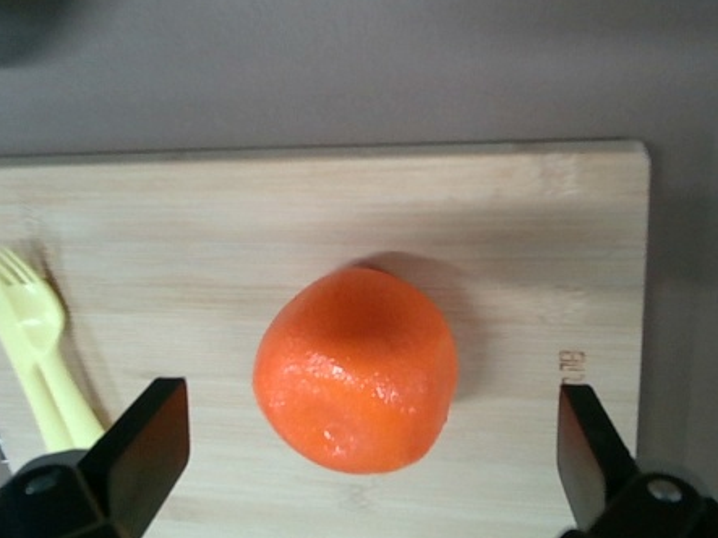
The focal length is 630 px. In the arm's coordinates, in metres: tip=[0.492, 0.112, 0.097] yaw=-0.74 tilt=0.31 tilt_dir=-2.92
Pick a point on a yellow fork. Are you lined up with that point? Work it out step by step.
Yellow fork: at (28, 320)
Going straight down, the gripper lands at: (429, 258)
Error right in the image ≈ -0.189 m
Error up in the image ≈ -0.042 m
Image right, in the arm's axes = (cos(yaw), sin(yaw)) = (cos(-0.74), sin(-0.74)) = (0.738, -0.674)
Image up, in the arm's axes = (-sin(yaw), cos(yaw)) = (0.674, 0.738)
Move = error right * image right + error up * image up = -0.189 * (0.738, -0.674) + (-0.042) * (0.674, 0.738) = (-0.168, 0.096) m
Target = tip + move = (0.492, 0.112) + (-0.168, 0.096) = (0.324, 0.208) m
Distance to move = sqrt((-0.168)^2 + 0.096^2) = 0.193 m
Lined up (within 0.02 m)? 0.193 >= 0.02, so no
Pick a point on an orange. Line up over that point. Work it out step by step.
Orange: at (355, 368)
Going straight down, the gripper lands at: (429, 258)
Error right in the image ≈ -0.016 m
Error up in the image ≈ -0.014 m
Image right, in the arm's axes = (cos(yaw), sin(yaw)) = (cos(-0.74), sin(-0.74)) = (0.738, -0.674)
Image up, in the arm's axes = (-sin(yaw), cos(yaw)) = (0.674, 0.738)
Move = error right * image right + error up * image up = -0.016 * (0.738, -0.674) + (-0.014) * (0.674, 0.738) = (-0.021, 0.000) m
Target = tip + move = (0.492, 0.112) + (-0.021, 0.000) = (0.471, 0.112) m
Distance to move = sqrt((-0.021)^2 + 0.000^2) = 0.021 m
Lined up before the move (within 0.02 m)? 0.021 >= 0.02, so no
